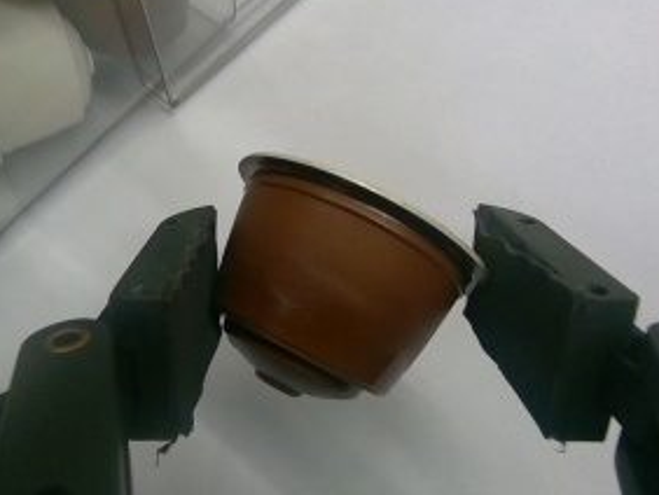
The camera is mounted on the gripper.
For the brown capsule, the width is 3.6 cm.
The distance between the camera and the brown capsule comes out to 7.5 cm.
